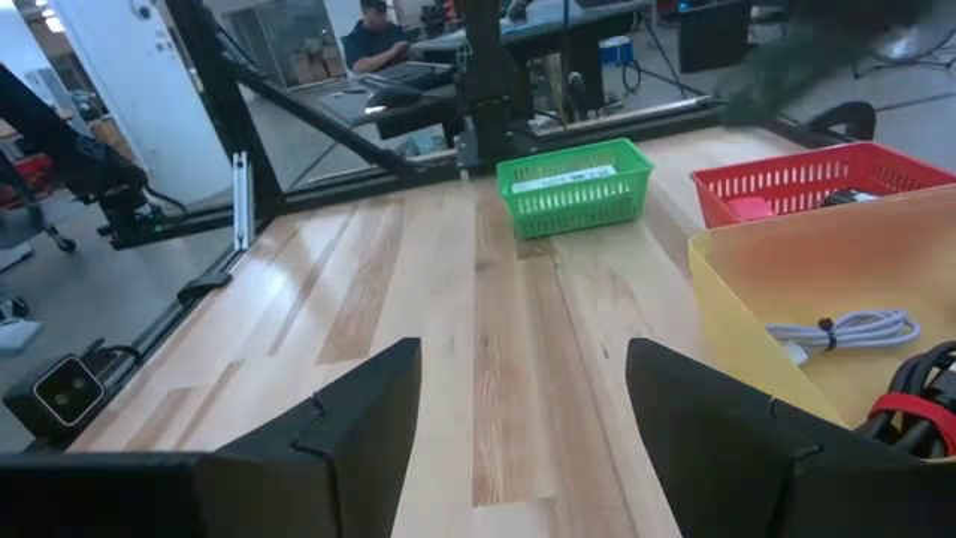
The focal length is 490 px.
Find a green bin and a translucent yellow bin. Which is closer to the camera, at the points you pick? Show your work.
Green bin: at (572, 189), depth ≈ 47.4 cm
Translucent yellow bin: at (801, 268), depth ≈ 32.7 cm
Depths: 32.7 < 47.4
Closer: translucent yellow bin
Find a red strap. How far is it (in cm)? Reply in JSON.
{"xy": [901, 402], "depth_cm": 22.2}
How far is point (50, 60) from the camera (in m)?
3.294
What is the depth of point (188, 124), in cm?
340.2
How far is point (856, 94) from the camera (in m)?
3.126
